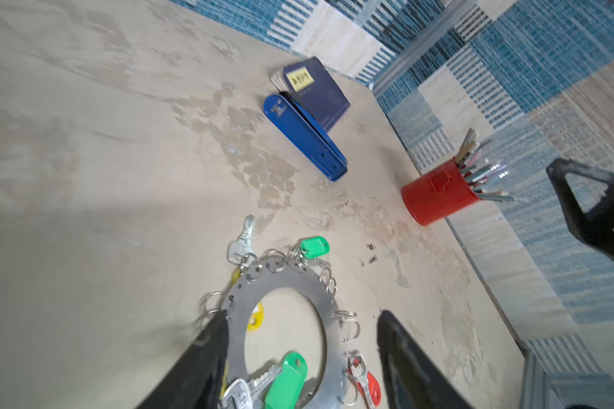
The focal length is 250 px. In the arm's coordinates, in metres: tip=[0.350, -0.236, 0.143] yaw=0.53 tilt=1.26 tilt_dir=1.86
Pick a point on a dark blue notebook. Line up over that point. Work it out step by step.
Dark blue notebook: at (312, 86)
Where the gripper would land: (186, 366)
Error right in the picture: about 0.109 m
Error up in the picture: about 0.418 m
Picture right, in the arm's axes = (cos(yaw), sin(yaw)) = (cos(0.53), sin(0.53)) = (0.863, 0.506)
Picture up, in the arm's axes = (-sin(yaw), cos(yaw)) = (-0.506, 0.863)
Move = error right * picture right + error up * picture up = 0.109 * (0.863, 0.506) + 0.418 * (-0.506, 0.863) = (-0.117, 0.416) m
Target = tip + move = (0.350, -0.236) + (-0.117, 0.416) = (0.233, 0.180) m
Length of the move = sqrt((-0.117)^2 + 0.416^2) = 0.432 m
Lined up before moving (within 0.02 m)? 0.432 >= 0.02, so no
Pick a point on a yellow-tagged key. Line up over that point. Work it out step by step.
Yellow-tagged key: at (258, 313)
Where the gripper would land: (186, 366)
Error right in the picture: about 0.051 m
Error up in the picture: about 0.038 m
Picture right, in the arm's axes = (cos(yaw), sin(yaw)) = (cos(0.53), sin(0.53)) = (0.863, 0.506)
Picture up, in the arm's axes = (-sin(yaw), cos(yaw)) = (-0.506, 0.863)
Move = error right * picture right + error up * picture up = 0.051 * (0.863, 0.506) + 0.038 * (-0.506, 0.863) = (0.025, 0.059) m
Target = tip + move = (0.350, -0.236) + (0.025, 0.059) = (0.375, -0.177) m
Length of the move = sqrt(0.025^2 + 0.059^2) = 0.064 m
Lined up before moving (within 0.02 m)? 0.064 >= 0.02, so no
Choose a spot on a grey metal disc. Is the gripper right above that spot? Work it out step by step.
Grey metal disc: at (248, 292)
Where the gripper would land: (186, 366)
Error right in the picture: about 0.038 m
Error up in the picture: about 0.053 m
Picture right, in the arm's axes = (cos(yaw), sin(yaw)) = (cos(0.53), sin(0.53)) = (0.863, 0.506)
Picture up, in the arm's axes = (-sin(yaw), cos(yaw)) = (-0.506, 0.863)
Move = error right * picture right + error up * picture up = 0.038 * (0.863, 0.506) + 0.053 * (-0.506, 0.863) = (0.006, 0.065) m
Target = tip + move = (0.350, -0.236) + (0.006, 0.065) = (0.356, -0.171) m
Length of the move = sqrt(0.006^2 + 0.065^2) = 0.065 m
Lined up (within 0.02 m)? 0.065 >= 0.02, so no
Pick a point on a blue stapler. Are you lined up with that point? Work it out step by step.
Blue stapler: at (285, 113)
Where the gripper would land: (186, 366)
Error right in the picture: about 0.049 m
Error up in the picture: about 0.281 m
Picture right, in the arm's axes = (cos(yaw), sin(yaw)) = (cos(0.53), sin(0.53)) = (0.863, 0.506)
Picture up, in the arm's axes = (-sin(yaw), cos(yaw)) = (-0.506, 0.863)
Move = error right * picture right + error up * picture up = 0.049 * (0.863, 0.506) + 0.281 * (-0.506, 0.863) = (-0.100, 0.267) m
Target = tip + move = (0.350, -0.236) + (-0.100, 0.267) = (0.250, 0.031) m
Length of the move = sqrt((-0.100)^2 + 0.267^2) = 0.285 m
Lined up (within 0.02 m)? 0.285 >= 0.02, so no
